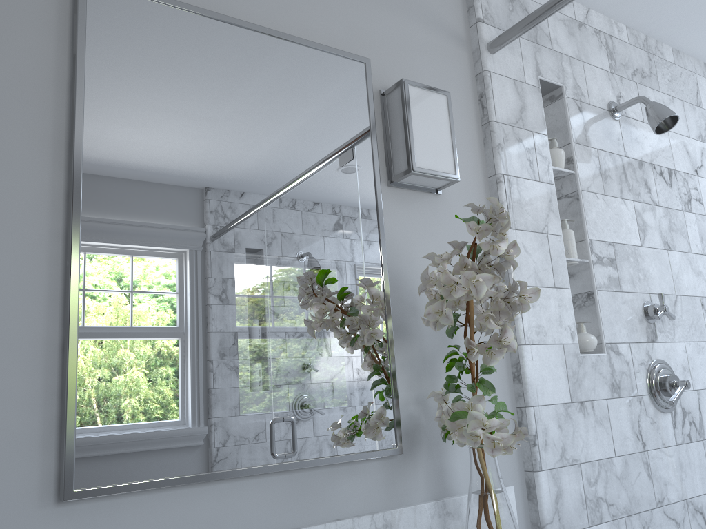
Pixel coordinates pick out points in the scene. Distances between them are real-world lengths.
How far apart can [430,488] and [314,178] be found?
77 centimetres

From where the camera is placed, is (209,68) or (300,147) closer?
(209,68)

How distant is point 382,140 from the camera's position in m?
1.57

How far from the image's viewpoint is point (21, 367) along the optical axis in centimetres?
101

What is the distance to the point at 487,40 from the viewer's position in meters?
1.84

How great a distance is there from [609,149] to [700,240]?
105 centimetres

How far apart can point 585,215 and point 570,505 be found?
2276mm

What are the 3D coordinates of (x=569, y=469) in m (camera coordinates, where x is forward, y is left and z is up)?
(4.05, -1.43, -1.36)

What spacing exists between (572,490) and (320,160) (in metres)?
3.42

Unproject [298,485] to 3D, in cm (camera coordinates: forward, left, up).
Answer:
(124, 11, -45)

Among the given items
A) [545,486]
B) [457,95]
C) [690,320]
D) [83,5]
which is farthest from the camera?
[690,320]

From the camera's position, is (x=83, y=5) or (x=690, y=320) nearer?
(x=83, y=5)

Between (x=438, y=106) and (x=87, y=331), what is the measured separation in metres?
1.01

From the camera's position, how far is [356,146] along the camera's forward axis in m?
1.48

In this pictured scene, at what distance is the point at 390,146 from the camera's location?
156 centimetres

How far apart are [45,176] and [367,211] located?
0.69 metres

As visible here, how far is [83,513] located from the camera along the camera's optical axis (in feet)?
3.33

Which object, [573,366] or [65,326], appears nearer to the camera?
[65,326]

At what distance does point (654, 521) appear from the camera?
3688mm

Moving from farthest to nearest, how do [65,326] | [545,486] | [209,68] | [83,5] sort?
[545,486], [209,68], [83,5], [65,326]

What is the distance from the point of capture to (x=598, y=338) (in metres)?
4.49

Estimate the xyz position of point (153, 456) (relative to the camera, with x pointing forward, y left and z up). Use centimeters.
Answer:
(107, 35, -34)

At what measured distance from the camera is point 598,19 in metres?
5.65
